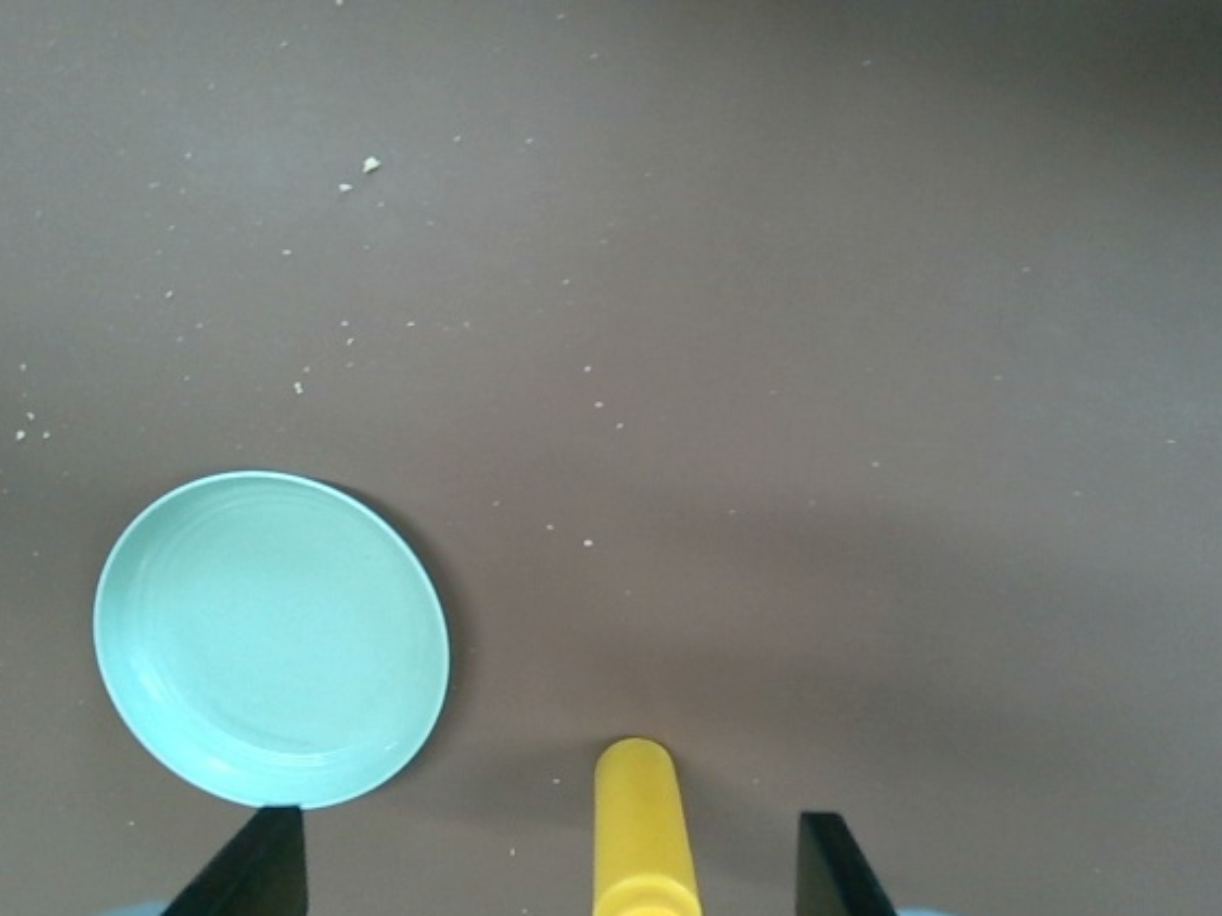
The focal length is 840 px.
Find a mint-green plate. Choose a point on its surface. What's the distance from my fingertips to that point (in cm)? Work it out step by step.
Where the fingertips would meet: pixel (560, 830), depth ≈ 16.4 cm
Mint-green plate: pixel (274, 650), depth ≈ 48.6 cm
Ahead = object depth − fingertip depth = 48.6 − 16.4 = 32.2 cm
Right of the fingertips ≈ -18.7 cm
Down from the fingertips ≈ 1.3 cm
Straight-line distance = √(ahead² + right² + down²) = √(32.2² + (-18.7)² + 1.3²) = 37.3 cm
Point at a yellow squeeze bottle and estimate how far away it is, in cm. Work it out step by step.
Pixel: (645, 912)
Edges: (595, 872), (693, 872)
Size in the image = 693 − 595 = 98 px
Actual size ≈ 4.5 cm
Depth = focal length × actual size / size in the image = 840 × 4.5 / 98 = 38.6 cm
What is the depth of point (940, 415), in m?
0.452
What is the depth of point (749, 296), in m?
0.441
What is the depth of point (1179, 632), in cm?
47.6
